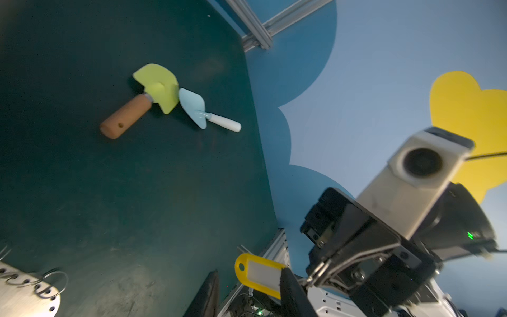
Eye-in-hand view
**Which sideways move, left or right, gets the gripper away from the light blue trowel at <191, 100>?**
Right.

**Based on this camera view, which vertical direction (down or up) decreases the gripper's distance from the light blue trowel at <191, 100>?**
Up.

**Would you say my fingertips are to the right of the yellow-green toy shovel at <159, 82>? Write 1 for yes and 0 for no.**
1

